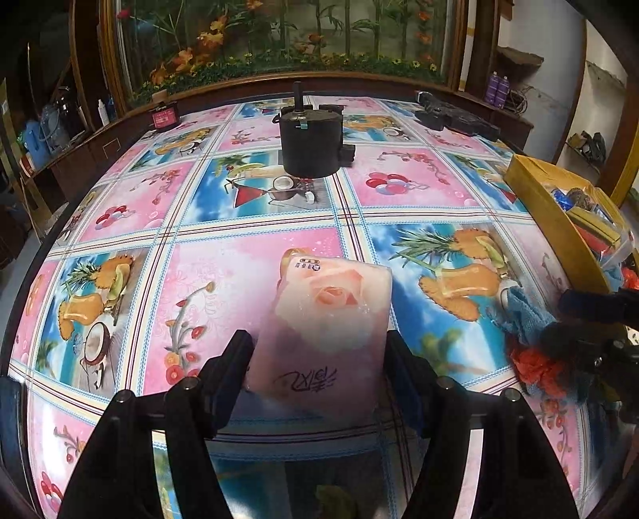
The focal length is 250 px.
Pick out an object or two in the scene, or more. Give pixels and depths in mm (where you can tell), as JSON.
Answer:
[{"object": "pink tissue pack", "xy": [332, 315], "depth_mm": 107}, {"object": "black cylindrical motor", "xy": [310, 140], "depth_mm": 190}, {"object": "red-labelled jar", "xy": [164, 116], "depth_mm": 346}, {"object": "cloth", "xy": [523, 311]}, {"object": "scrubber", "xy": [535, 367]}]

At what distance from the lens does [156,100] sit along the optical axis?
315 mm

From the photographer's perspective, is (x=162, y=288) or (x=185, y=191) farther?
(x=185, y=191)

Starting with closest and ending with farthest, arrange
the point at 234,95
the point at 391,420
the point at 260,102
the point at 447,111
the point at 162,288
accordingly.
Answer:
the point at 391,420 < the point at 162,288 < the point at 447,111 < the point at 260,102 < the point at 234,95

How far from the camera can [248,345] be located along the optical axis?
0.105 m

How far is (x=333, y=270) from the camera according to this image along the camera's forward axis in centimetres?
12.2

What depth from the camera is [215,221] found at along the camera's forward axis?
7.25 inches

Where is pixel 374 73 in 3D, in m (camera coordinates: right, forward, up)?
(0.283, 0.916, 0.982)

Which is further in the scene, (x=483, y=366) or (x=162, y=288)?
(x=162, y=288)

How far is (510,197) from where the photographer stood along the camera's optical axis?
0.736ft

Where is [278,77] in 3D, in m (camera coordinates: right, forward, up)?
(-0.178, 0.858, 0.876)

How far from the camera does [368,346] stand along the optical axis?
99 mm

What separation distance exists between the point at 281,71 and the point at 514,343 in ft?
4.236

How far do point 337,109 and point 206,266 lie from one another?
0.184 metres

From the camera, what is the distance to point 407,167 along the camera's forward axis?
0.239 m

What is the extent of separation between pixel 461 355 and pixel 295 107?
232 mm

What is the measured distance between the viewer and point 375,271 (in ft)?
0.398

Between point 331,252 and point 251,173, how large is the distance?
133 millimetres
